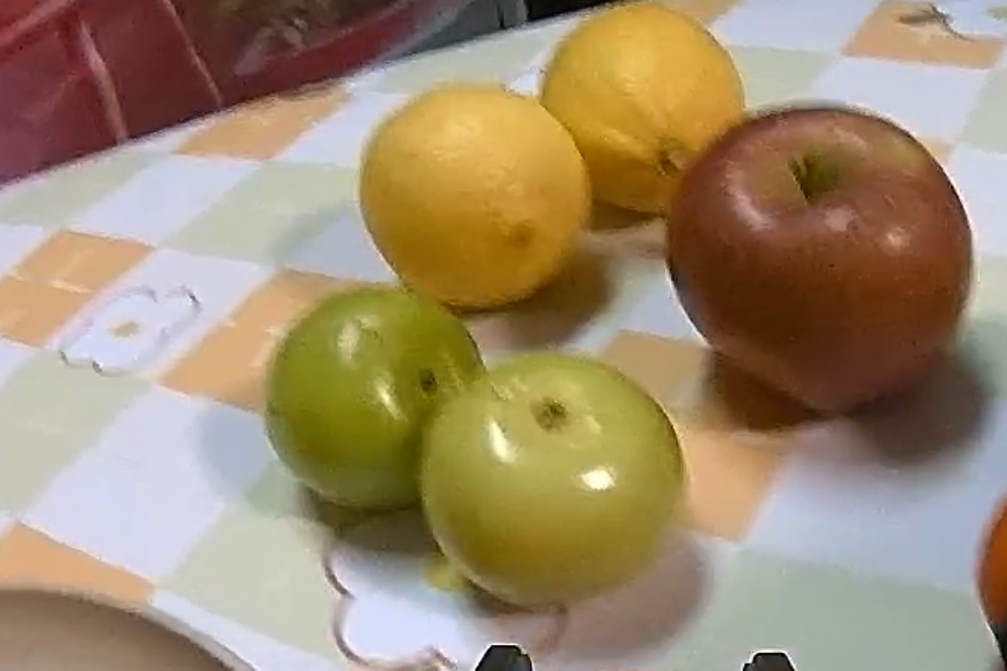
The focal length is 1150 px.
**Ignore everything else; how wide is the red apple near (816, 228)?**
Approximately 6.3 cm.

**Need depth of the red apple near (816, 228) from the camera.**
Approximately 21.9 cm.

